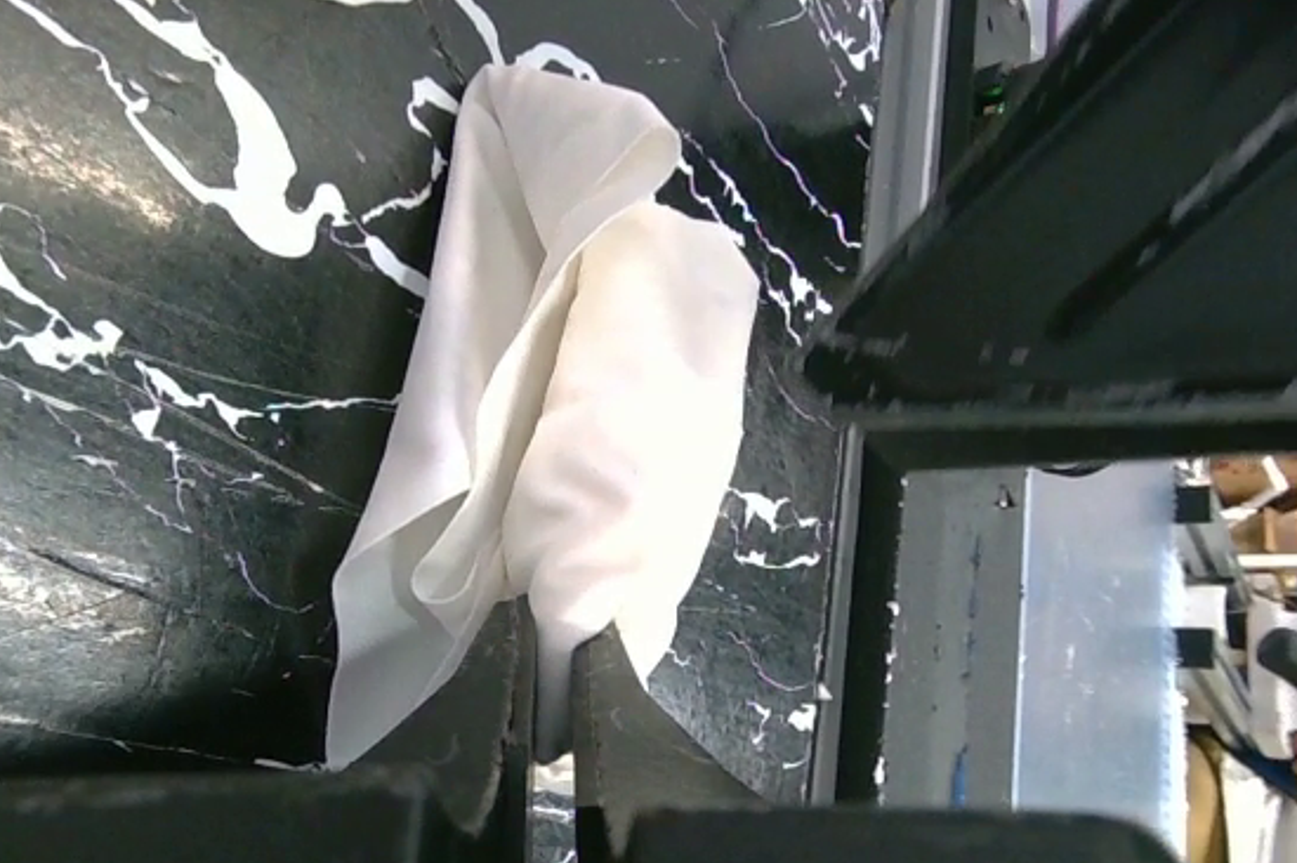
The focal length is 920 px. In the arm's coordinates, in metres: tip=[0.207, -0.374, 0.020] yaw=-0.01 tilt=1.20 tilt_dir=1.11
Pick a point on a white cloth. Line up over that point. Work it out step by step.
White cloth: pixel (560, 453)
Where the gripper would land: (506, 634)
Gap right in the picture ≈ -0.008 m, ignoring height (the point only appears right of the landing spot because of the viewpoint)
Gap up in the picture ≈ 0.027 m
Picture right, in the arm's axes = (cos(yaw), sin(yaw)) = (cos(-0.01), sin(-0.01)) = (1.000, -0.010)
Picture up, in the arm's axes = (-sin(yaw), cos(yaw)) = (0.010, 1.000)
Move = gap right × picture right + gap up × picture up = -0.008 × (1.000, -0.010) + 0.027 × (0.010, 1.000) = (-0.008, 0.027) m
New position = tip + move = (0.207, -0.374) + (-0.008, 0.027) = (0.199, -0.347) m
Length of the move = √((-0.008)² + 0.027²) = 0.028 m
Lined up before moving (within 0.02 m)? 0.028 ≥ 0.02, so no
